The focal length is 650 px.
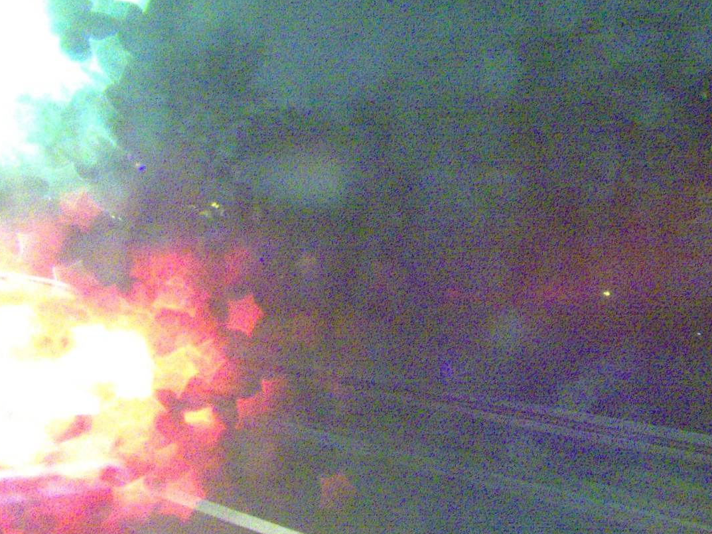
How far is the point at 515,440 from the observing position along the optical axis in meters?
9.66

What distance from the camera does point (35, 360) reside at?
119 inches

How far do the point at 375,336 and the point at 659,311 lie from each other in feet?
30.1

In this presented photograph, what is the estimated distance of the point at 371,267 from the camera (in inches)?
910

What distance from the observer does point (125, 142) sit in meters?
13.0

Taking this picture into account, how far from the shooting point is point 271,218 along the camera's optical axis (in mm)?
22692

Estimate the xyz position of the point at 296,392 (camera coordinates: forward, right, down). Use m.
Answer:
(11.52, -1.06, 2.16)

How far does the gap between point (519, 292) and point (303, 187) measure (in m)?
10.6

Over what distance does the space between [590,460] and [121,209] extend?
9.60 m

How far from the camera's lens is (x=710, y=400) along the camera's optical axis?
12.1m

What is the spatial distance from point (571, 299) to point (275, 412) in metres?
7.07

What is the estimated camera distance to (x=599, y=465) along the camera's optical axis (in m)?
8.47

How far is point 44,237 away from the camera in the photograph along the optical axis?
32679 millimetres

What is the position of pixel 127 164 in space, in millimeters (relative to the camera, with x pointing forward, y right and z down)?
(13005, -4495, -1916)

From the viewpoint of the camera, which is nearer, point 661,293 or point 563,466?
point 563,466

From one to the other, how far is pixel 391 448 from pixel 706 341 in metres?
9.13

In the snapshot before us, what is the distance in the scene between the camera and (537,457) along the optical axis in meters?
8.34

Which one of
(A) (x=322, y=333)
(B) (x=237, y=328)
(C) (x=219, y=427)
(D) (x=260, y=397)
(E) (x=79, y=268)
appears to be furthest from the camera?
(E) (x=79, y=268)

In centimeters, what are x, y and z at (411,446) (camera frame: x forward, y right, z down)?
(816, 69, 218)

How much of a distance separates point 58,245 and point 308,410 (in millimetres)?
27569

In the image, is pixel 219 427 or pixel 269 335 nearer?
pixel 219 427

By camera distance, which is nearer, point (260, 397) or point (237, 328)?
point (260, 397)

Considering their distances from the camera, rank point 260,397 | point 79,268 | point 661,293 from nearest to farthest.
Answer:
point 260,397, point 661,293, point 79,268
